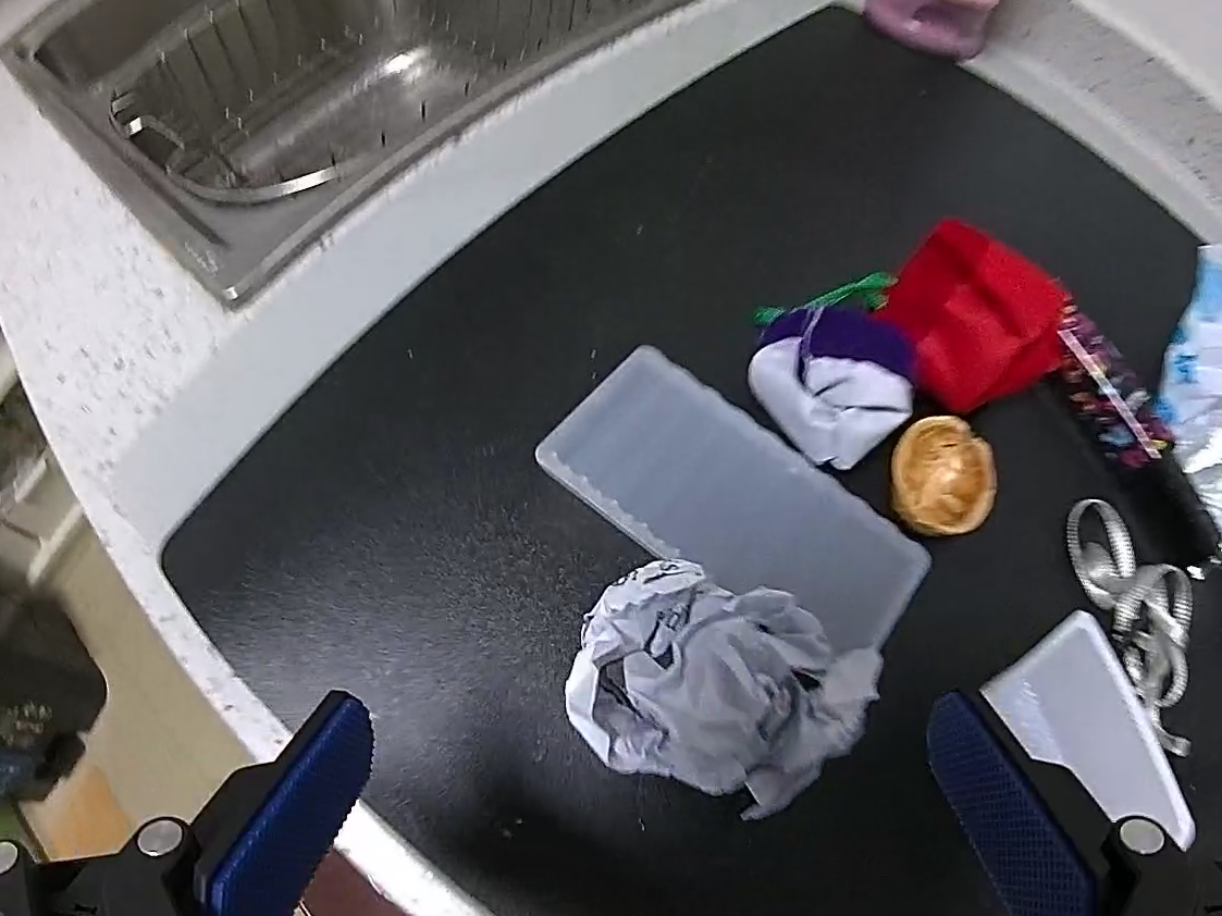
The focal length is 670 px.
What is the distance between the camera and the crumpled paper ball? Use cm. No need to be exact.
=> 13 cm
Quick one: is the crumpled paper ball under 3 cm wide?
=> no
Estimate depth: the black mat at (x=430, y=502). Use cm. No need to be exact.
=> 19 cm
